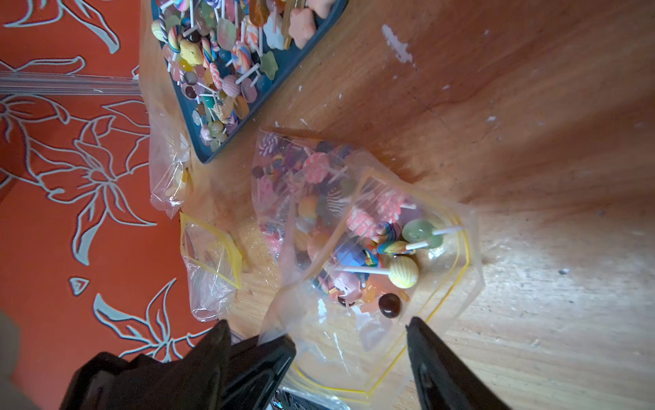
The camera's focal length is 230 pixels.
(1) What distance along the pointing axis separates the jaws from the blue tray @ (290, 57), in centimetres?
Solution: 16.2 cm
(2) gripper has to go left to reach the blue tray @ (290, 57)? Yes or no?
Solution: Yes
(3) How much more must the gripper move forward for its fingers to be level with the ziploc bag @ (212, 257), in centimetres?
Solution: 24.3 cm
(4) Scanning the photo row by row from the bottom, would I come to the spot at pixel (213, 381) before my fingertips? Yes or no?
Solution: Yes
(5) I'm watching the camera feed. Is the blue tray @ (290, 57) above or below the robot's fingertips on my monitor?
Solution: Above
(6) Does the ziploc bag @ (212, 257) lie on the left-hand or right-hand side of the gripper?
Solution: Left
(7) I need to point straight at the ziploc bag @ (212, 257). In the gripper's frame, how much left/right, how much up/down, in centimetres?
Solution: 18.6 cm left, then 16.7 cm down
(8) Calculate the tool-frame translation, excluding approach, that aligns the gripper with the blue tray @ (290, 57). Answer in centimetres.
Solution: 2.8 cm left, then 10.1 cm up
